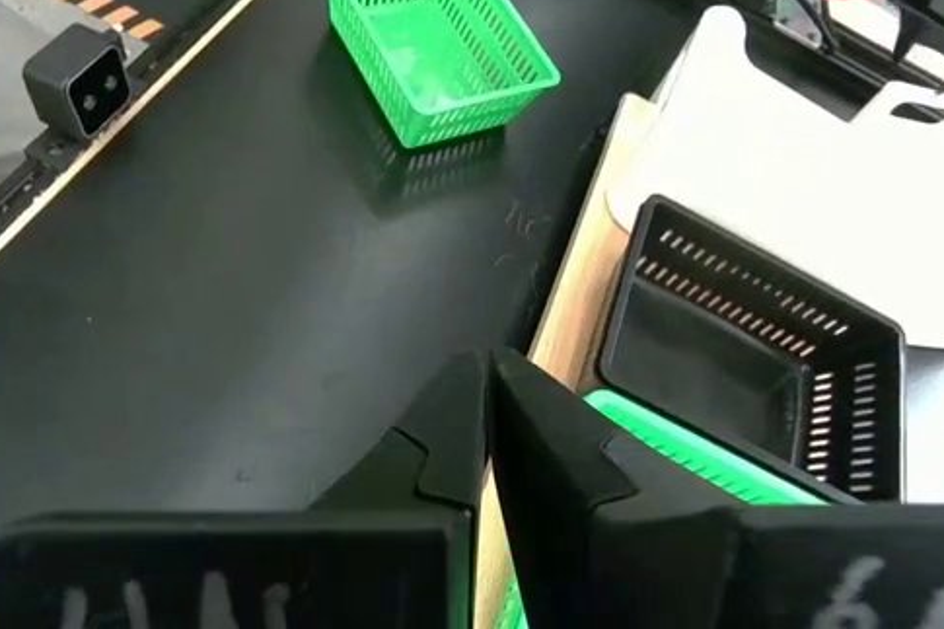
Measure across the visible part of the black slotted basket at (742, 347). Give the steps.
Actual size ≈ 15.9 cm
Opposite edges: (617, 282), (901, 424)
Size in the image = √((901 − 617)² + (424 − 282)²) = 318 px
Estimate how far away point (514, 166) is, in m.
0.457
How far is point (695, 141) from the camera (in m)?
0.334
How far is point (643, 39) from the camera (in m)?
0.572
